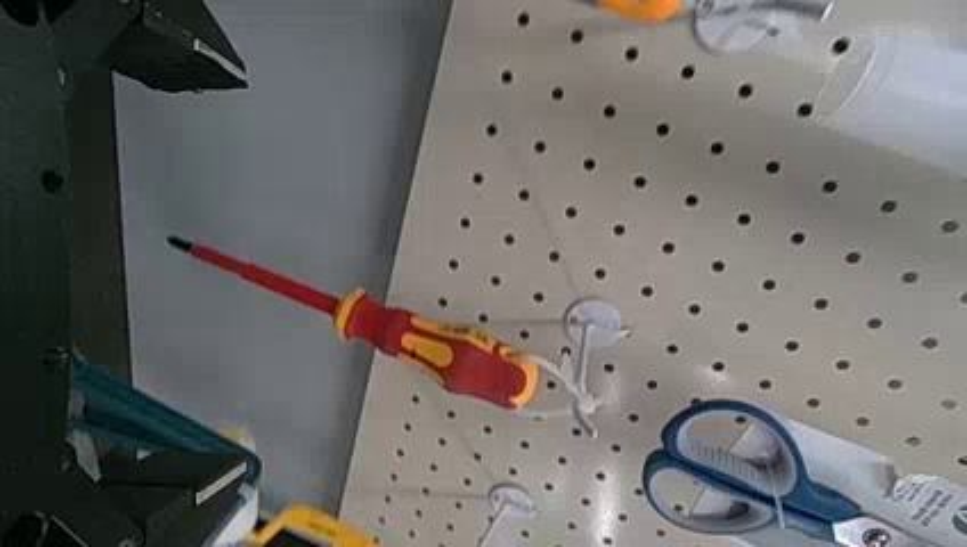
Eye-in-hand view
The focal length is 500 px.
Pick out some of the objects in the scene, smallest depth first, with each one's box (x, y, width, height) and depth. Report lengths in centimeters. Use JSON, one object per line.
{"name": "clear plastic cup", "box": [816, 36, 151, 139], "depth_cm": 14.8}
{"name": "blue handled scissors", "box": [643, 401, 283, 146], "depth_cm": 21.6}
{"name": "orange handled tool", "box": [169, 237, 369, 173], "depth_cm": 22.3}
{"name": "white pegboard", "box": [342, 0, 625, 547], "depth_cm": 26.6}
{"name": "white pegboard hook", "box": [563, 299, 69, 139], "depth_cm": 30.2}
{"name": "white pegboard hook", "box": [479, 483, 59, 64], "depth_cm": 38.0}

